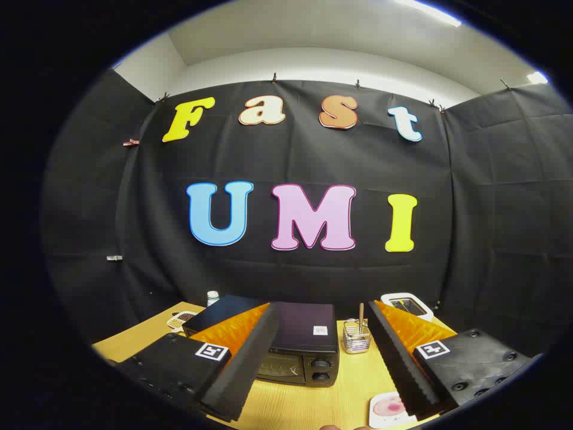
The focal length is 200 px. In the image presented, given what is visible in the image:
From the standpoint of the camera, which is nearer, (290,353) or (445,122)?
(290,353)

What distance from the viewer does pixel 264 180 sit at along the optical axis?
2.867 ft

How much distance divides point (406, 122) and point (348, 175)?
0.620 metres

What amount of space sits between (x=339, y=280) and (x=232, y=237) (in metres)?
0.528

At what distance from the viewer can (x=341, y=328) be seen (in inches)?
22.92

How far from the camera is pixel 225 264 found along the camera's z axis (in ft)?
2.768

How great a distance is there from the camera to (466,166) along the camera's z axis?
747mm

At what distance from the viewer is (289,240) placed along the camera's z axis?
0.839 meters

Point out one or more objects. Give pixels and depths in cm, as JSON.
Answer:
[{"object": "closed toaster oven", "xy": [303, 346], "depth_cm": 27.7}]

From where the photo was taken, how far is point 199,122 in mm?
933

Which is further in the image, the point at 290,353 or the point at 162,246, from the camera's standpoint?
the point at 162,246

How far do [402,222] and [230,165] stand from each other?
2.914 ft

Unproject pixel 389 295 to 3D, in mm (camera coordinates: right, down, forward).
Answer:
(337, 315, 542)

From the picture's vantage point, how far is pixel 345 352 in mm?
432

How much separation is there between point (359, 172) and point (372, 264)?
0.504 m

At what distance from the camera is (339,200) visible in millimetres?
845

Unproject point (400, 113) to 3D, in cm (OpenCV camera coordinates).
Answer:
(66.5, -75.2, 91.5)
